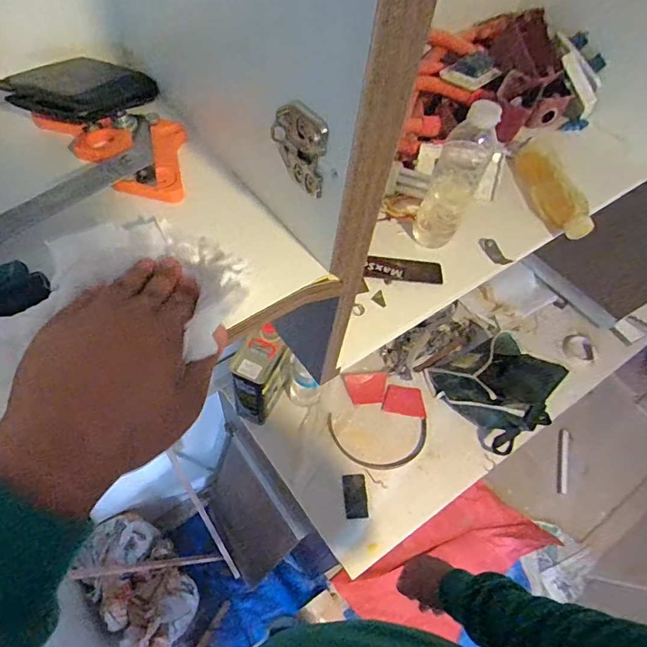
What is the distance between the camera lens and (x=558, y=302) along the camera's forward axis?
1.378 m

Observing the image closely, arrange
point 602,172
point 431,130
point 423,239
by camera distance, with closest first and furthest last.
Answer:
1. point 423,239
2. point 431,130
3. point 602,172

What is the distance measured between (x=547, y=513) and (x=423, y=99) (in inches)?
74.03

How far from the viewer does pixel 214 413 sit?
1.536 metres

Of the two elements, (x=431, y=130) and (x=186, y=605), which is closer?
(x=431, y=130)

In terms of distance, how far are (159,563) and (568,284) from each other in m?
1.559

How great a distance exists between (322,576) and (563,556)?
950 millimetres

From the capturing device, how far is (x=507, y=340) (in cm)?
112.0

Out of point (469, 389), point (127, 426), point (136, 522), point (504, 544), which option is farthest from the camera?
point (504, 544)

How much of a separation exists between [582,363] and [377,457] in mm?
590

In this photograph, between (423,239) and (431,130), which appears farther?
(431,130)

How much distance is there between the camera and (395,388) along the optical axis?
1188mm

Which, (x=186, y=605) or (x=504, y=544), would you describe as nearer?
(x=186, y=605)

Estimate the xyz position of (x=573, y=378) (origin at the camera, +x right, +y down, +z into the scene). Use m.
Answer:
(0.608, 0.145, 1.163)

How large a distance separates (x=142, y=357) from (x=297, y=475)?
0.871 metres

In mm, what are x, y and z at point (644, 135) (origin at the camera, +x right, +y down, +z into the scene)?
(513, -298, 813)

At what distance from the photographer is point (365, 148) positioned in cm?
26.3

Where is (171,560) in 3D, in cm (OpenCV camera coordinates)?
(-53.6, 83.6, 142.9)

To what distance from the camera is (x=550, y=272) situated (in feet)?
4.463

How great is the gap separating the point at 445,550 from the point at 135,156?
1.878 meters

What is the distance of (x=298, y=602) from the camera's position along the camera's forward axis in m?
1.580

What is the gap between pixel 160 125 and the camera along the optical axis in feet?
1.336

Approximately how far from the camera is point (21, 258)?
307mm
